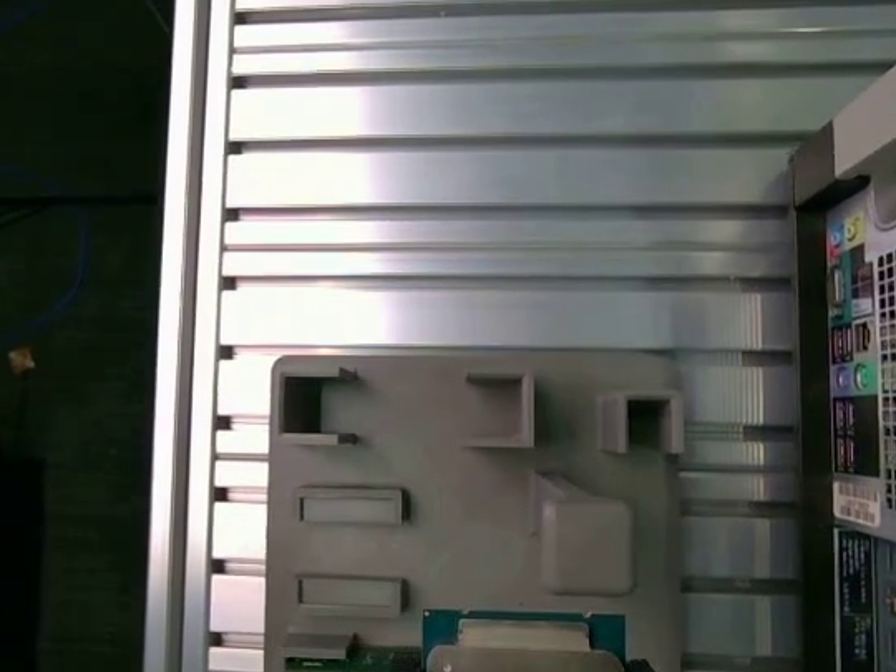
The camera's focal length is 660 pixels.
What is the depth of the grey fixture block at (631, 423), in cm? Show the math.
True size ≈ 4.2 cm
Edges: (598, 423), (682, 423)
Size in the image = 682 - 598 = 84 px
Distance from the camera = focal length * true size / size in the image = 660 * 4.2 / 84 = 33.0 cm
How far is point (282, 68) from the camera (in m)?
0.377
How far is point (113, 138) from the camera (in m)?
1.237
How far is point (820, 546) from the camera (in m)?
0.319
